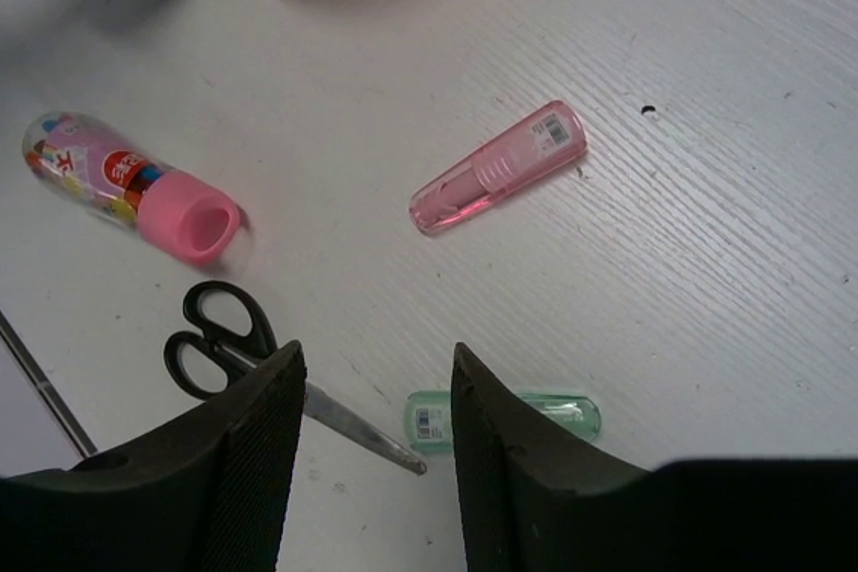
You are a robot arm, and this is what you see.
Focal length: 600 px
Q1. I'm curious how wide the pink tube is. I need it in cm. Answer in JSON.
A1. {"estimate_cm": 2.6}

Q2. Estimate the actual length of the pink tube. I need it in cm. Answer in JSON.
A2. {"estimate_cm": 8.6}

